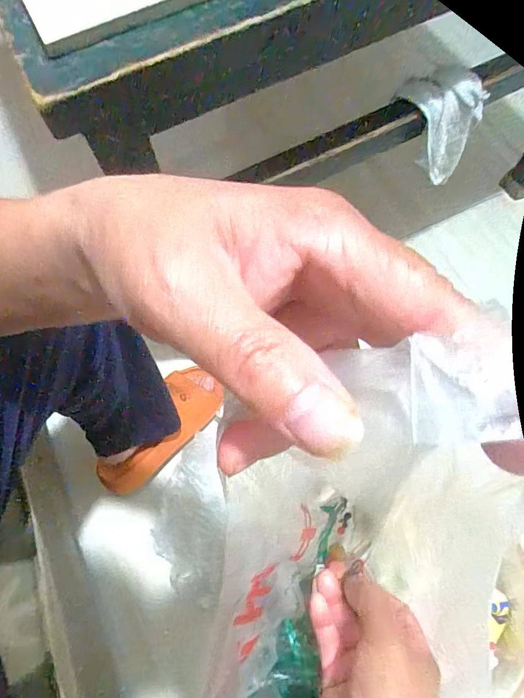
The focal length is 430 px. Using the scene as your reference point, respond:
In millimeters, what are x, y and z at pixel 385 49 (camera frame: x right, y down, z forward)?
(120, -291, 414)

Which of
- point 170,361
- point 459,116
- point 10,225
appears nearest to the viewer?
point 10,225

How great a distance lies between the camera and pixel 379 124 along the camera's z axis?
48.4 cm

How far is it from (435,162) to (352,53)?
0.679 feet

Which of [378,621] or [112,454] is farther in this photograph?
[112,454]

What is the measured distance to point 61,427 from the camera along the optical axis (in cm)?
80.4

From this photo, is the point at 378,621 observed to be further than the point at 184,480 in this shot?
No

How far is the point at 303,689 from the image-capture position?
0.344 metres

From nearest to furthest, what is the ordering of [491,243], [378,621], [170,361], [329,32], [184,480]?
[378,621], [329,32], [184,480], [170,361], [491,243]

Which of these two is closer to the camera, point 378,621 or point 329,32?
point 378,621

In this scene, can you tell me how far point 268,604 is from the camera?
30.5cm

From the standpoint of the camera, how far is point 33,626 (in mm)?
390

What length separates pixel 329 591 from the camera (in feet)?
0.974

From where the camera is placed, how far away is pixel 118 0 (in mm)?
356

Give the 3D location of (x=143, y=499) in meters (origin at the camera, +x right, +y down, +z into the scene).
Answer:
(-0.197, 0.252, 0.711)

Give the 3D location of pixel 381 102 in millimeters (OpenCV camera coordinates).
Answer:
(137, -283, 489)

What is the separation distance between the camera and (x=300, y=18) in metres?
0.331

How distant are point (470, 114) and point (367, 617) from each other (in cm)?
54.0

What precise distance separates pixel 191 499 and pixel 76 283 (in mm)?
595

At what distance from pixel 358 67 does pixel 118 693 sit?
33.67 inches

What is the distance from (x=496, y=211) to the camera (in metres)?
0.885

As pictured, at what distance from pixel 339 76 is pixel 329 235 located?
0.407m
